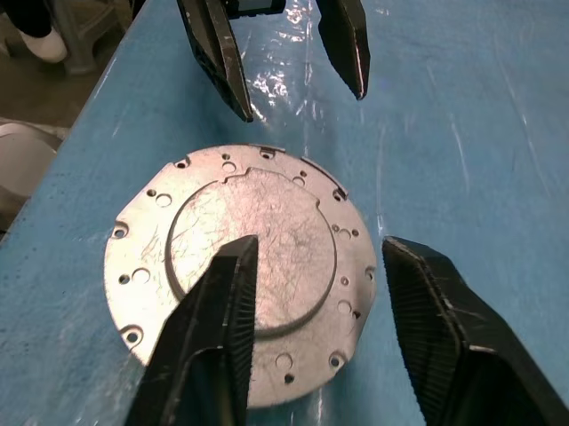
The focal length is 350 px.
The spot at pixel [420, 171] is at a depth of 8.3 in.
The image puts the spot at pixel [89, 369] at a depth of 5.3 in.
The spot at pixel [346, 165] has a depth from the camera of 8.1 in.
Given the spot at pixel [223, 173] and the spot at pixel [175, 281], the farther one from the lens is the spot at pixel [223, 173].
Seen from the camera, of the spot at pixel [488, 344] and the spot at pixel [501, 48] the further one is the spot at pixel [501, 48].
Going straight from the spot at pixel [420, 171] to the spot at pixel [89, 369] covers 7.6 in.
